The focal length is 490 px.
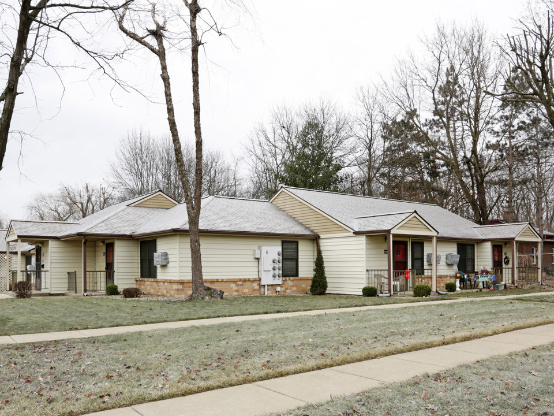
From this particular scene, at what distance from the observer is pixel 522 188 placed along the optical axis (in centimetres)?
3819

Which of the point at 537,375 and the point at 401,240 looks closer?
the point at 537,375

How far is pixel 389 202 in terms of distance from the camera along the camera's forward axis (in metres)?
27.3

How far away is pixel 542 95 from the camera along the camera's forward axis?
62.1 feet

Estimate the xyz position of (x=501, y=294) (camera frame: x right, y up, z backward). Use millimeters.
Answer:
(8751, -3381, -19109)

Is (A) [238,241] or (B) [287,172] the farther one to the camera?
(B) [287,172]

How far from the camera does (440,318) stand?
11.0 metres

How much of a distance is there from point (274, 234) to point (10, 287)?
46.7 feet

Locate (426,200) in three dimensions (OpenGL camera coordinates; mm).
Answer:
(11994, 627, -39558)

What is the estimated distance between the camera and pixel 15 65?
11475 mm

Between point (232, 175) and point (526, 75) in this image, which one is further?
point (232, 175)

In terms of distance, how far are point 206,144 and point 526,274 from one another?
2962 cm

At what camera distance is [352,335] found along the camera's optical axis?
8698mm

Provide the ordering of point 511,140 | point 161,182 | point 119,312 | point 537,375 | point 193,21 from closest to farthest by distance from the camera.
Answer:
point 537,375
point 119,312
point 193,21
point 511,140
point 161,182

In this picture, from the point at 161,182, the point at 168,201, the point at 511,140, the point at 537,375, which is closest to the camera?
the point at 537,375

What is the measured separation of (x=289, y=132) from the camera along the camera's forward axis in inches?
1553

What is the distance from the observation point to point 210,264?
18966 mm

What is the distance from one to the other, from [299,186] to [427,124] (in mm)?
10889

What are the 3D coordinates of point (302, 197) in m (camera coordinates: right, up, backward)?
(1.20, 0.50, -23.01)

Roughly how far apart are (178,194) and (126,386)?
128ft

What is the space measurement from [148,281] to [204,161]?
25.2 metres

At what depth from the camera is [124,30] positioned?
15667mm

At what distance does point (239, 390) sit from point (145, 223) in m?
18.3
